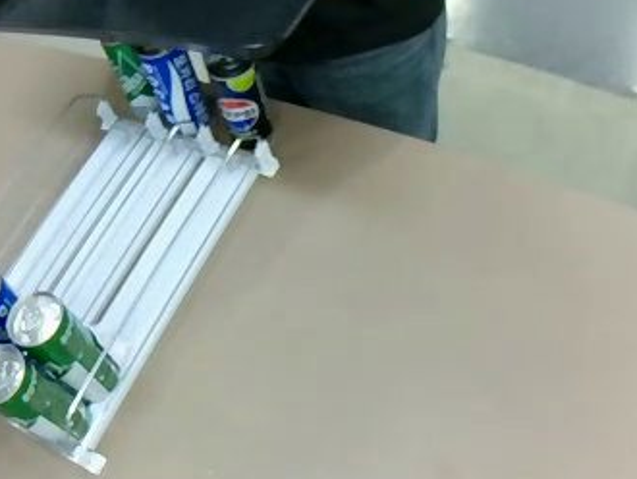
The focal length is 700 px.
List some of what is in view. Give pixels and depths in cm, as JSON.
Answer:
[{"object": "bare table", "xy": [441, 338], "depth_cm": 62.6}]

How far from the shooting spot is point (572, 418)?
55.2 cm

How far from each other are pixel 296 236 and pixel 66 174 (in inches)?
11.97

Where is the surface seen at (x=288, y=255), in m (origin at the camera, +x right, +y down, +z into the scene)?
(-0.030, 0.016, 0.720)

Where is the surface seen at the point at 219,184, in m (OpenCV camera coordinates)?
(-0.108, -0.061, 0.767)

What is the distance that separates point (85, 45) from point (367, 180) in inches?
21.66

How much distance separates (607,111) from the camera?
70.10 inches

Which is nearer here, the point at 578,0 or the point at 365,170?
the point at 365,170

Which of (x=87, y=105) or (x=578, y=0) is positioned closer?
(x=87, y=105)

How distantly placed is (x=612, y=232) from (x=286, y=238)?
328mm

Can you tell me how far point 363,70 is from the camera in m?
0.816

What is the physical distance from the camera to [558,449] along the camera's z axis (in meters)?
0.543

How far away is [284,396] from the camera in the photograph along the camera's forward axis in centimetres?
64.1

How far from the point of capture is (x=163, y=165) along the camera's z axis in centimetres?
78.5

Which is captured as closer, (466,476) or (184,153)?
(466,476)

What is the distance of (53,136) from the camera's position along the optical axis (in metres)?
0.850

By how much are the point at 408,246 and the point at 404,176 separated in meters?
0.083

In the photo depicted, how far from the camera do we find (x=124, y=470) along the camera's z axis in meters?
0.657
